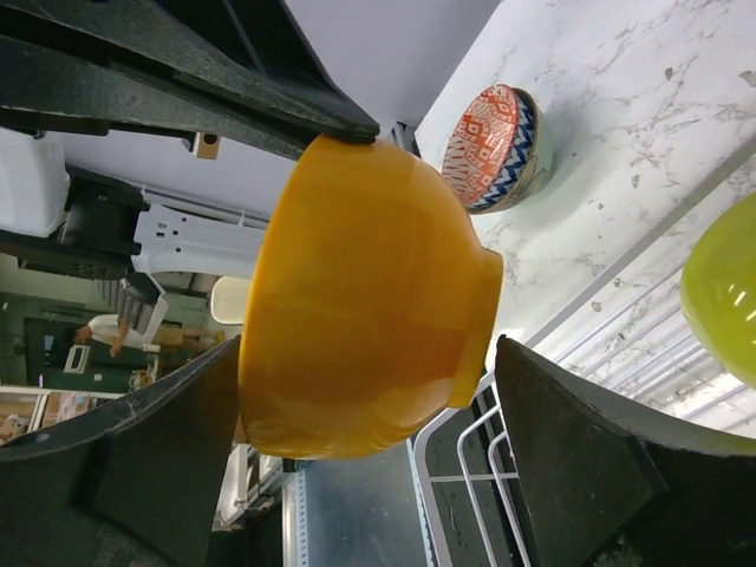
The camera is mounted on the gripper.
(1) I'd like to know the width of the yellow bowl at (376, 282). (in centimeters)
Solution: 6 cm.
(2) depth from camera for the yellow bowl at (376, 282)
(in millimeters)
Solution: 112 mm.
